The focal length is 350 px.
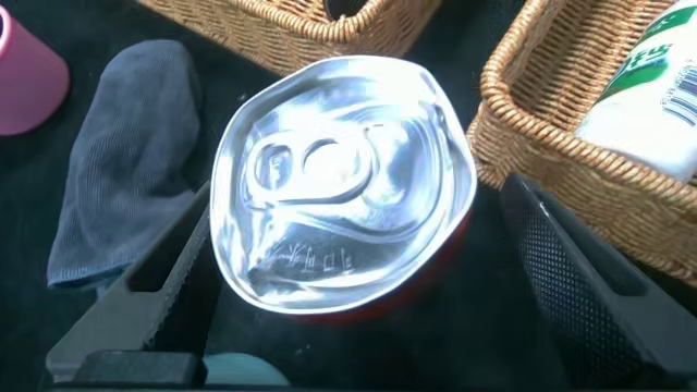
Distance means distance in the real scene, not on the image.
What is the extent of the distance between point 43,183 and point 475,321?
31.7 cm

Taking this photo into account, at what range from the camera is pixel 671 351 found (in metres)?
0.067

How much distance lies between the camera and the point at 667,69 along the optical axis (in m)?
0.160

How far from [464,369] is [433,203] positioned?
5.45 inches

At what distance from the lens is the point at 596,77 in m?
0.219

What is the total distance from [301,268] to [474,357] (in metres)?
0.142

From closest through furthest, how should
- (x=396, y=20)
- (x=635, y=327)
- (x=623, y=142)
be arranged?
1. (x=635, y=327)
2. (x=623, y=142)
3. (x=396, y=20)

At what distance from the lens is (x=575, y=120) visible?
0.696 feet

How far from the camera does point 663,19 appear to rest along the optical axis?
0.585 ft

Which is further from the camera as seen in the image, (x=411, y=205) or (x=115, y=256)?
(x=115, y=256)

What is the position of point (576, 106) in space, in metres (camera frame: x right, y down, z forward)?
(0.141, -0.057, 0.215)

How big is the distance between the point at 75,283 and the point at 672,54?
0.325m

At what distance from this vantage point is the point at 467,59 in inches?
9.35

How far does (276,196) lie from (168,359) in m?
0.040

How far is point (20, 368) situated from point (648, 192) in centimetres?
35.2

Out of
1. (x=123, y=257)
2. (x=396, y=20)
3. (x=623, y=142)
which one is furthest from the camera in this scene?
(x=396, y=20)

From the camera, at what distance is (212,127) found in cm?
25.5

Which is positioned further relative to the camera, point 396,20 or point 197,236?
point 396,20

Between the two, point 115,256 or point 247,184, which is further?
point 115,256

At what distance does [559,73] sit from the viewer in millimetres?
223

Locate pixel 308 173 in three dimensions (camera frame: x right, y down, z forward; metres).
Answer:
(-0.009, -0.006, 0.086)

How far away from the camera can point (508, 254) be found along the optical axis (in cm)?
19.5

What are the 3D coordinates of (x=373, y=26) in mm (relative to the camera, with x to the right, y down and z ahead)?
(15, -95, 195)
